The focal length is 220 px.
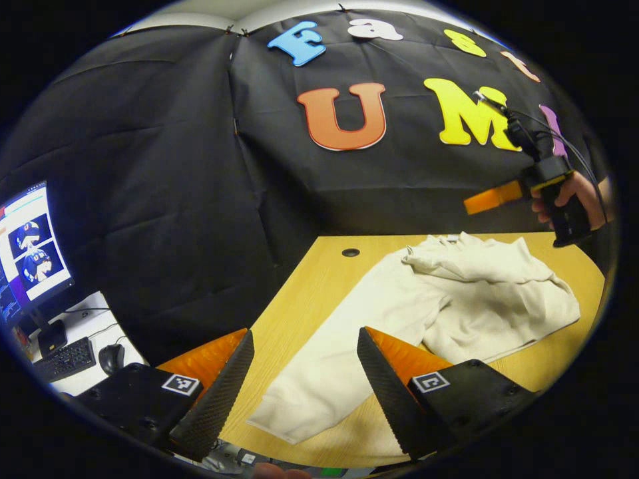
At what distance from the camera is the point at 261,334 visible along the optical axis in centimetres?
31.0

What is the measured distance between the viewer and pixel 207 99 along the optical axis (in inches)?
20.82

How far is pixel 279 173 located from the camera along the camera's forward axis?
0.728 meters

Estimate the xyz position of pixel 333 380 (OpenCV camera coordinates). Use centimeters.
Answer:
(2.0, 19.7, 20.8)

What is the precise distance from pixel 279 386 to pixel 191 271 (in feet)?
1.809

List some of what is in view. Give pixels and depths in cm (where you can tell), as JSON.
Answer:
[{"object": "mouse", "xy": [112, 357]}, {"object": "small white table", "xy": [82, 372]}, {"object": "desk", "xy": [310, 299], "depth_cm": 39.8}, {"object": "monitor", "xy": [27, 252]}, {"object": "garment", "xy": [482, 293], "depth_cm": 29.4}]

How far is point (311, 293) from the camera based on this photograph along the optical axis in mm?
418

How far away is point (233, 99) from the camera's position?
60.2cm

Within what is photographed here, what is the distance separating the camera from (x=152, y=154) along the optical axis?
1.457 feet

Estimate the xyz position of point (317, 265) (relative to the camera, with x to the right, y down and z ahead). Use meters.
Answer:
(-0.004, 0.075, 0.533)

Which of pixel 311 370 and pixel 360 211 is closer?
pixel 311 370

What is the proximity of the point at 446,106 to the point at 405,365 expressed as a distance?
0.755 metres

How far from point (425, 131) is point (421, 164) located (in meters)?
0.129

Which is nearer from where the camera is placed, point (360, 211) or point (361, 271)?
point (361, 271)

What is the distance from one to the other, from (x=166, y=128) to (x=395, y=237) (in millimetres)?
866

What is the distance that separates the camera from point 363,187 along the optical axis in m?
0.676

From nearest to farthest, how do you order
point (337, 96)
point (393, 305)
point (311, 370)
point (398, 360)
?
1. point (398, 360)
2. point (311, 370)
3. point (393, 305)
4. point (337, 96)

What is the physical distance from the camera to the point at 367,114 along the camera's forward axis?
1.885 feet
